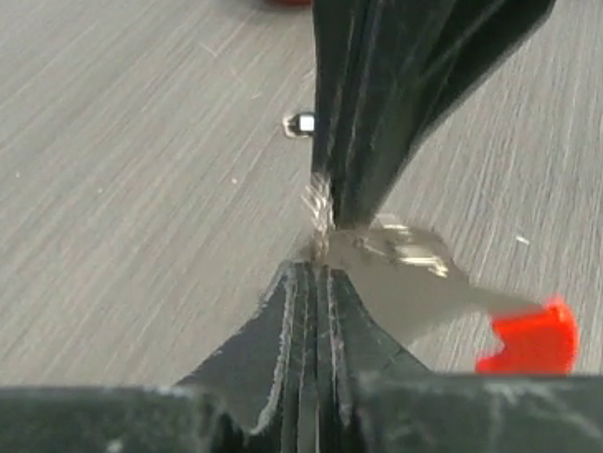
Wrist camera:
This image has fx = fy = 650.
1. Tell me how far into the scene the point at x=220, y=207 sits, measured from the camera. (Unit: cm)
42.9 centimeters
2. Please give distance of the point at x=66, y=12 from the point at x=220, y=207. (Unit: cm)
30.2 centimeters
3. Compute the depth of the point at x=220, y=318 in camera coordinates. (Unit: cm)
37.2 centimeters
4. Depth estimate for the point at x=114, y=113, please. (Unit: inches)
19.6 inches
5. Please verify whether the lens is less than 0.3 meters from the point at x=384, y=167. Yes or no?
yes
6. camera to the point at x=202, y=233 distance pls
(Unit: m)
0.414 meters
